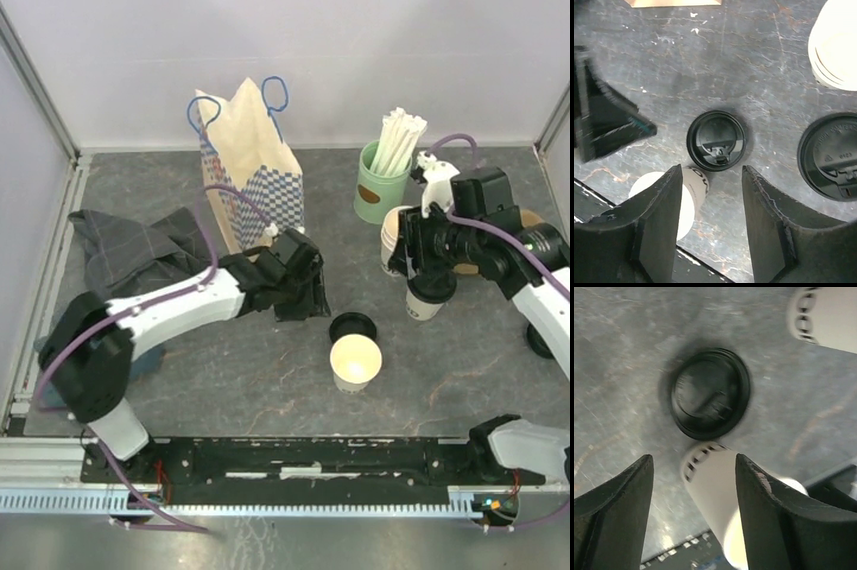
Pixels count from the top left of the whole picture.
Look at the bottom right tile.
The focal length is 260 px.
<question>Would a 7 centimeters slot accommodate the loose lid at pixel (711,392) widthwise? Write 1 for yes and 0 for no.</question>
<answer>0</answer>
